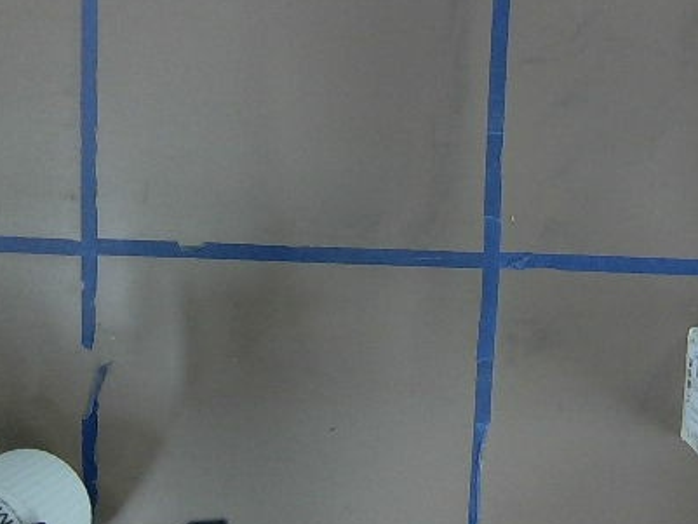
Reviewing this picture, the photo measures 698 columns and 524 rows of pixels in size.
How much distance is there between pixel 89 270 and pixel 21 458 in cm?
11.6

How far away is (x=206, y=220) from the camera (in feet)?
1.635

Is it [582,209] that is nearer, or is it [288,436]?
[582,209]

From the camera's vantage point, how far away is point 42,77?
1.627 ft

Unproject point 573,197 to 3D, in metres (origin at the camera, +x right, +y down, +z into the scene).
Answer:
(0.135, -0.039, 0.474)

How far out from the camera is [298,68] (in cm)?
48.0

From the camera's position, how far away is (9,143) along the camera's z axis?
1.652 ft

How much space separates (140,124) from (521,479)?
320mm

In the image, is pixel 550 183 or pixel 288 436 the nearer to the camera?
pixel 550 183

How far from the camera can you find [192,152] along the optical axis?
0.493 metres

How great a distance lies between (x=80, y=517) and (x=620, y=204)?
0.359 m

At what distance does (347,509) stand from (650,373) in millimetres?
208

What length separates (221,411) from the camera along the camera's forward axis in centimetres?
51.4

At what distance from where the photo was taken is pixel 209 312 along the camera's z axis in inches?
19.92

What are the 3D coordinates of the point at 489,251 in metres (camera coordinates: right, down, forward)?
(0.086, -0.006, 0.484)

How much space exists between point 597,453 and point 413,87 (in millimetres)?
253

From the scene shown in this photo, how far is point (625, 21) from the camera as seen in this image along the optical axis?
457mm

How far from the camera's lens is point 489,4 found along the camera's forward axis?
1.520 ft

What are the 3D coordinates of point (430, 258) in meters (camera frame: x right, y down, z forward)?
(0.050, -0.002, 0.488)

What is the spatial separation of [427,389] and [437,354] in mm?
23

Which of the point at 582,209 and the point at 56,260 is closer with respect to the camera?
the point at 582,209
